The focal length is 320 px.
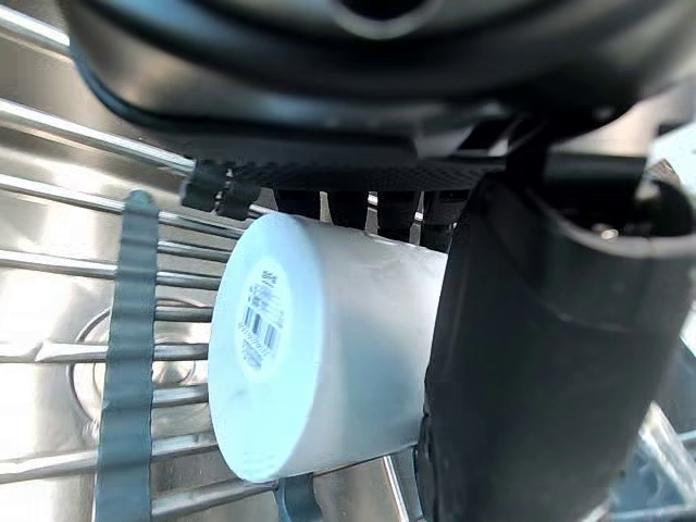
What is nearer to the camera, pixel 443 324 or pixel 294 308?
pixel 443 324

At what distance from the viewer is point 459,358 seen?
2.27 inches

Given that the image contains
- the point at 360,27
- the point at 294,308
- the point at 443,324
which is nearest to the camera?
the point at 360,27

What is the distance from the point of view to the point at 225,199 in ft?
0.344

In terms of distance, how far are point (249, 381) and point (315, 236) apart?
0.045 m

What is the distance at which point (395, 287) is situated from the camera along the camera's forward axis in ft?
0.302

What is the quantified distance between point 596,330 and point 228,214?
4.25 inches

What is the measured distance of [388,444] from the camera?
0.090 m

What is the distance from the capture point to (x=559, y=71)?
0.038m

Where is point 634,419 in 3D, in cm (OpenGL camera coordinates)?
(4.1, -2.2, -4.9)

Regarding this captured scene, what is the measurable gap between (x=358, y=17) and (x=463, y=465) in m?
0.071

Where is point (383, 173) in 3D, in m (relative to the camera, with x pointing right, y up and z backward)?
(0.004, 0.023, -0.070)

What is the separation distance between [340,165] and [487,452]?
5.9 centimetres

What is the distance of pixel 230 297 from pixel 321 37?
0.286 feet

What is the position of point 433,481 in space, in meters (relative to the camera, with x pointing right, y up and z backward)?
(0.015, -0.044, -0.070)

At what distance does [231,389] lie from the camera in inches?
3.82

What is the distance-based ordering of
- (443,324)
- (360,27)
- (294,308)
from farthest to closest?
(294,308) > (443,324) > (360,27)

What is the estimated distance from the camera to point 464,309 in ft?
0.182

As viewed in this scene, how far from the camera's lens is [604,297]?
0.041 metres

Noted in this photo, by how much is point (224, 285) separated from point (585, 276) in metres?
0.106

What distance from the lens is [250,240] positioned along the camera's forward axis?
10.5 centimetres

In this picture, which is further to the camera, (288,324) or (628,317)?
(288,324)

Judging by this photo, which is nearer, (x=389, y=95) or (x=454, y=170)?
(x=389, y=95)
